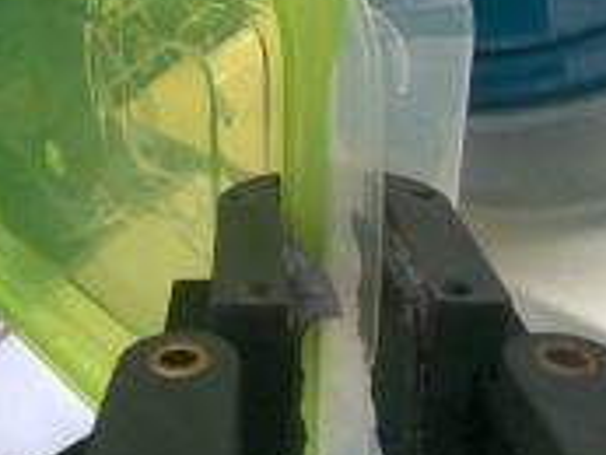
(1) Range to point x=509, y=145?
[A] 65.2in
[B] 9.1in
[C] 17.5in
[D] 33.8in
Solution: [B] 9.1in
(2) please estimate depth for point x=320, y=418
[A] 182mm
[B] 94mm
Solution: [B] 94mm
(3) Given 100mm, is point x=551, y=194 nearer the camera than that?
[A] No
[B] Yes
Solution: [A] No
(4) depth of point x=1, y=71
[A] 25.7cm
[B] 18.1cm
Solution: [B] 18.1cm
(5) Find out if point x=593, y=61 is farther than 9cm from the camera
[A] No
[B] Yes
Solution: [B] Yes
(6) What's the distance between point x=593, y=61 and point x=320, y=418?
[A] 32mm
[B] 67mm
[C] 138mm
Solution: [C] 138mm
